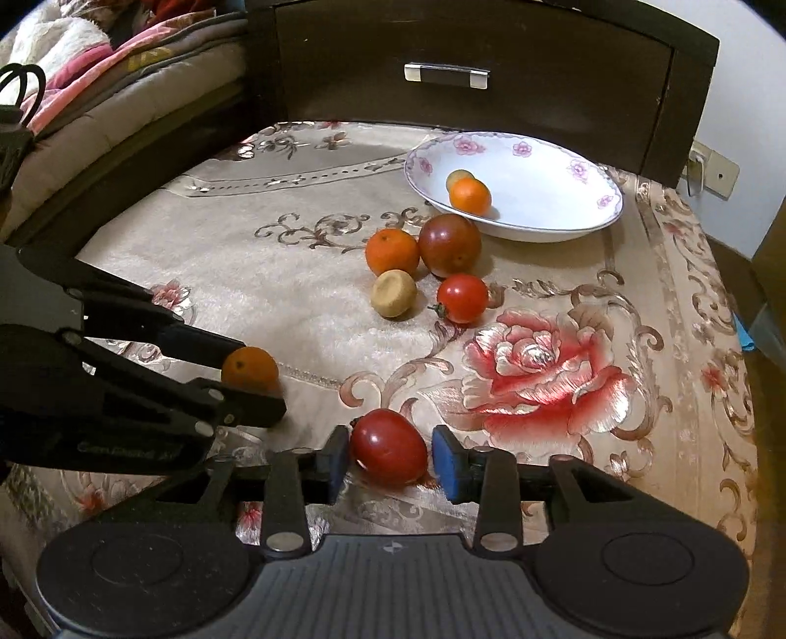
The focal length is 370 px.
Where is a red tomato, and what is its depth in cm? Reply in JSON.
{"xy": [389, 448], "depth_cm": 13.2}
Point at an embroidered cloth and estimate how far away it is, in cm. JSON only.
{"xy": [275, 295], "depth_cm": 23.7}
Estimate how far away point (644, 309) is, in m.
0.21
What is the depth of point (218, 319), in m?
0.23
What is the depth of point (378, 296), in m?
0.21
